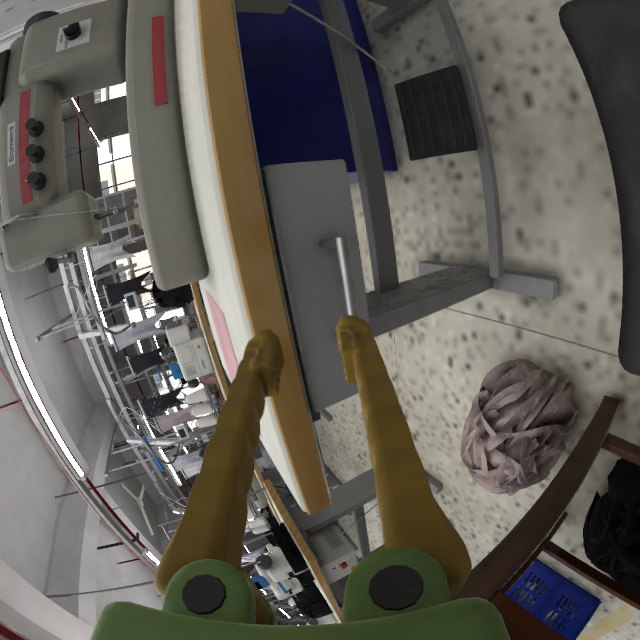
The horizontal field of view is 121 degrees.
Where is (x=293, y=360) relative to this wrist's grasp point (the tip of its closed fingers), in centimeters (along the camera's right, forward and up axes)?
(-1.8, 9.4, -2.2)

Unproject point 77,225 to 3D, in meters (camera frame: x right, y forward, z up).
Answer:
(-0.350, 0.326, 0.137)

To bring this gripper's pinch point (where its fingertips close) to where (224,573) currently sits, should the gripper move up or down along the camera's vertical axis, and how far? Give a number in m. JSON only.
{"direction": "down", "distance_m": 0.035}

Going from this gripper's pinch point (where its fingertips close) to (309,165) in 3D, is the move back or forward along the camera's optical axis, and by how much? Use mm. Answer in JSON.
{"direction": "forward", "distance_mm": 70}

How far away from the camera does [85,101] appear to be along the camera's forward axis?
606.0 cm

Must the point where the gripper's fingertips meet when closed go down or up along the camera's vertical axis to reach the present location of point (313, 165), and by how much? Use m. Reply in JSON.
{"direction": "up", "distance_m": 0.150}

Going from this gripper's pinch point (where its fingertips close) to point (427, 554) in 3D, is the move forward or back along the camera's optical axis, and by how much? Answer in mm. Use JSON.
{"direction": "back", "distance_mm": 132}

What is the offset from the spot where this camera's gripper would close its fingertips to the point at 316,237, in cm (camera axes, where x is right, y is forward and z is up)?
(0.3, 8.8, 8.7)

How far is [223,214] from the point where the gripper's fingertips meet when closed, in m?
0.125

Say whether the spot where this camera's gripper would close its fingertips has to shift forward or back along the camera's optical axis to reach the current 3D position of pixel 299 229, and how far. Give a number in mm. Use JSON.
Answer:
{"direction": "forward", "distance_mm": 79}

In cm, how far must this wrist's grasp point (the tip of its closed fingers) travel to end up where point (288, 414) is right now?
13.0

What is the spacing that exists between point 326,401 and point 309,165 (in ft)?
0.748

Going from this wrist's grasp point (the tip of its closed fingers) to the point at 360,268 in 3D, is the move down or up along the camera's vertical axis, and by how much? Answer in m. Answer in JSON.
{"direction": "up", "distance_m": 0.064}

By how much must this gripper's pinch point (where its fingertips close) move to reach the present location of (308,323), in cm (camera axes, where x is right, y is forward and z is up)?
(-0.5, 10.3, 1.1)

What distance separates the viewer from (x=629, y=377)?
0.450 metres

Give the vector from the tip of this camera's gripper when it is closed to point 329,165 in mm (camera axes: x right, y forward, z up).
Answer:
(14, 78, 154)

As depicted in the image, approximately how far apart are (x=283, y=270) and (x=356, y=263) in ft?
0.240

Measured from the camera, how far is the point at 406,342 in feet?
4.162

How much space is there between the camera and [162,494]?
121.90 inches

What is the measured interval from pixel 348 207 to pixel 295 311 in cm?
10.8
